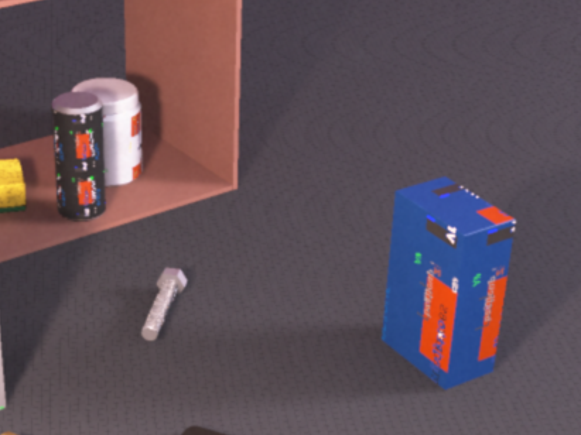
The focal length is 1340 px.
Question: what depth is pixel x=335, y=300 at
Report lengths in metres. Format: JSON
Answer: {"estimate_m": 1.34}

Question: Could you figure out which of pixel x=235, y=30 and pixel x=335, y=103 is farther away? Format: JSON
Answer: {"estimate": "pixel x=335, y=103"}

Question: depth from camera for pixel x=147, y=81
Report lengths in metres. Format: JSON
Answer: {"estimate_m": 1.64}

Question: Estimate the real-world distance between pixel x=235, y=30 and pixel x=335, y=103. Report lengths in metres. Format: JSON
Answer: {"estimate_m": 0.34}

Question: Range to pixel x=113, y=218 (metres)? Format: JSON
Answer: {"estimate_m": 1.46}

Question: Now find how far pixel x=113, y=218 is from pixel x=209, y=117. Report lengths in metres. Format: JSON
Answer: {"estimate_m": 0.17}

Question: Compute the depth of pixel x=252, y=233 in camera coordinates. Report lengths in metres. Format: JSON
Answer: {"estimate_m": 1.46}

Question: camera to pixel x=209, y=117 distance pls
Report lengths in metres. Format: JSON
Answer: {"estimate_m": 1.54}

